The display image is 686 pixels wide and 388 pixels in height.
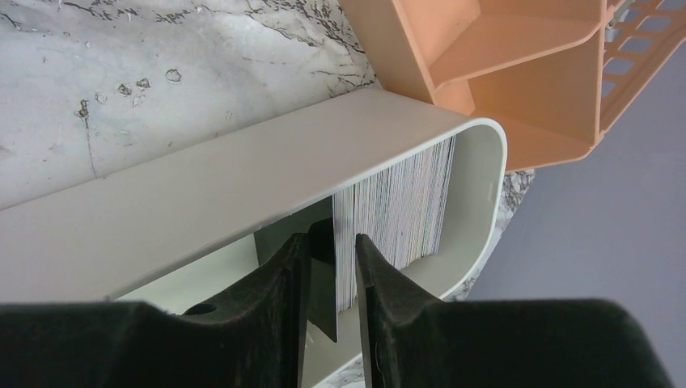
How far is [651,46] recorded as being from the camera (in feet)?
0.729

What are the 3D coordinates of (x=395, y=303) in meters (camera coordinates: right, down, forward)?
(0.011, 0.023, 0.075)

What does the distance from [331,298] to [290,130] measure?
0.254 ft

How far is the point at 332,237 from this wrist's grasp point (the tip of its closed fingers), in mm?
2

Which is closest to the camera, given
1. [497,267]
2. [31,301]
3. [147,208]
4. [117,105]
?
[31,301]

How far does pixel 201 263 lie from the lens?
187 mm

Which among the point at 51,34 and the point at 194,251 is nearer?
the point at 194,251

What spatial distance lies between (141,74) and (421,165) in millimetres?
126

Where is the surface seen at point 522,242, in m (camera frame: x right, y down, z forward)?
(0.213, 0.056, 0.421)

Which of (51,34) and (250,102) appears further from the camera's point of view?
(250,102)

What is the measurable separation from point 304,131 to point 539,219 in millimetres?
361

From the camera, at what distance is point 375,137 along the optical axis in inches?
5.54

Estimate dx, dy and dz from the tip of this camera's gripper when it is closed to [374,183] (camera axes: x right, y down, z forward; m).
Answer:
(0.018, -0.024, 0.007)

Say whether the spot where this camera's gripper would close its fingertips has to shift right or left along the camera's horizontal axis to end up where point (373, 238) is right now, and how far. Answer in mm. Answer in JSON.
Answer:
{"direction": "right", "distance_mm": 19}

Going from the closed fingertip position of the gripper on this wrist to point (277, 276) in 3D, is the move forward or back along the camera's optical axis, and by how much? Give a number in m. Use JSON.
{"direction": "back", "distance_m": 0.054}

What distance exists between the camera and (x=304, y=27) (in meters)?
0.167

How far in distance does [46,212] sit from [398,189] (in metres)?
0.138

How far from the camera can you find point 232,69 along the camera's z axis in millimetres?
156

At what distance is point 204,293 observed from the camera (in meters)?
0.196

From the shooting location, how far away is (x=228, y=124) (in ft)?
0.545

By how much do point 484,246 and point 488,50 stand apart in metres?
0.101

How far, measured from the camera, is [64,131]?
0.431 ft

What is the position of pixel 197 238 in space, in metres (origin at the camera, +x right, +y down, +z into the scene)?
(-0.042, 0.012, 0.100)

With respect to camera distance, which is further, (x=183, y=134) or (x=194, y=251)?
(x=183, y=134)

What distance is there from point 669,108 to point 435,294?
13.36 inches

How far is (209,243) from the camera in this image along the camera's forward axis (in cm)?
9.7

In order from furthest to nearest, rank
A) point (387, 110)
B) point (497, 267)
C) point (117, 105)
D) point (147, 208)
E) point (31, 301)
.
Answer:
point (497, 267)
point (387, 110)
point (117, 105)
point (147, 208)
point (31, 301)
